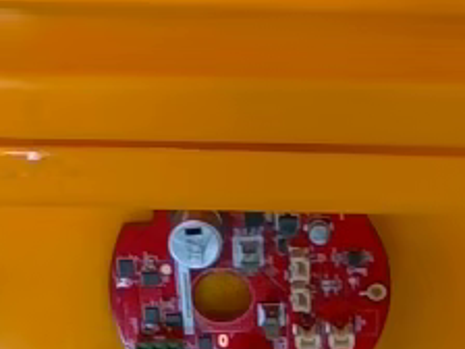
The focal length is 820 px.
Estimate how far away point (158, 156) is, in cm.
18.8
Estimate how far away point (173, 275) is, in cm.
26.6
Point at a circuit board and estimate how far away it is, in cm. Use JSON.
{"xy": [295, 298], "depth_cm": 25.9}
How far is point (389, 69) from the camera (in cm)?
19.4
